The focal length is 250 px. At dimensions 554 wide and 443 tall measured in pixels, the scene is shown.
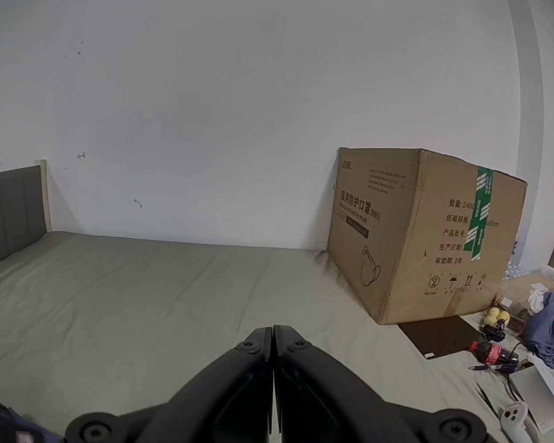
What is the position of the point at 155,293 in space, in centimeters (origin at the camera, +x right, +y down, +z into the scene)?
(-36.5, 21.9, 69.0)

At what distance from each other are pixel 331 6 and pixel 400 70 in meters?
0.467

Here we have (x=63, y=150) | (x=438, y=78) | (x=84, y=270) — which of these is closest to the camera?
(x=84, y=270)

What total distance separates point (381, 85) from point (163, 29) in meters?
1.068

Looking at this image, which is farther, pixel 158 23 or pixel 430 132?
pixel 430 132

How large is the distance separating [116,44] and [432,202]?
56.83 inches

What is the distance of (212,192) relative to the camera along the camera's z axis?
111.1 centimetres

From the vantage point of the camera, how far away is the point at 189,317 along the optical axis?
0.611 meters

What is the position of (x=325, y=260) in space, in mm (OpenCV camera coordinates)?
(215, 171, 1091)

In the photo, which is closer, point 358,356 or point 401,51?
point 358,356

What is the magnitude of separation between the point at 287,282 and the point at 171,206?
25.23 inches

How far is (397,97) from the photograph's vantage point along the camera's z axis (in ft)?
3.483

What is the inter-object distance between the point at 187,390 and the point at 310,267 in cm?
97.4

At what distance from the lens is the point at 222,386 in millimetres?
62

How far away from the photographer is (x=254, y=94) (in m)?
1.010

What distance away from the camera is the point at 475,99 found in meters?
1.076

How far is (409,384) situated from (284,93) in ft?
3.693

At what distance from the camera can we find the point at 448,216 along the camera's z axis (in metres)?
0.580

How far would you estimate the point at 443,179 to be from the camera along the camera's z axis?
0.551 metres

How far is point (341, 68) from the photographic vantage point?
100.5cm

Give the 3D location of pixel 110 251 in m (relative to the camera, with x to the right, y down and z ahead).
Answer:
(-0.703, 0.127, 0.914)

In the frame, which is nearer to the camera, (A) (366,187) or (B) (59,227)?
(A) (366,187)

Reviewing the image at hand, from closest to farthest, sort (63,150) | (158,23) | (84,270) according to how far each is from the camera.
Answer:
1. (84,270)
2. (158,23)
3. (63,150)
